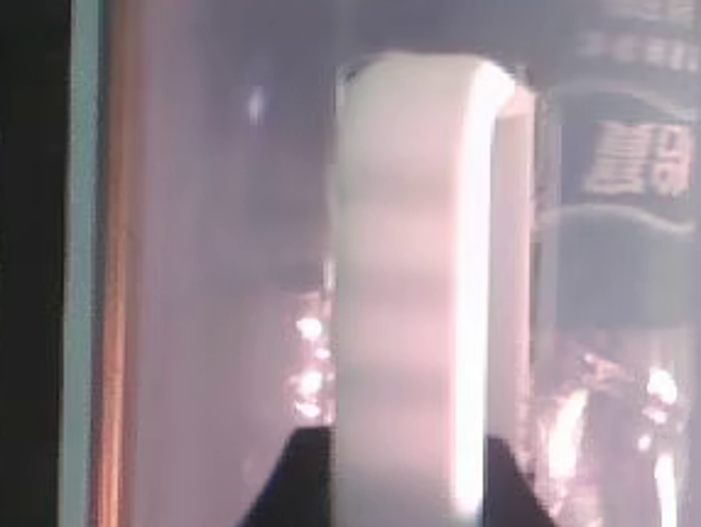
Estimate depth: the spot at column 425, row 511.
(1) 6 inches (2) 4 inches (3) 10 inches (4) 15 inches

(2)

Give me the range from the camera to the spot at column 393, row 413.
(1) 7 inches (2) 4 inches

(2)

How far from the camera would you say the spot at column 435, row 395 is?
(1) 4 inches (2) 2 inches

(1)

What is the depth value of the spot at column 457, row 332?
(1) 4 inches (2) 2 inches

(1)

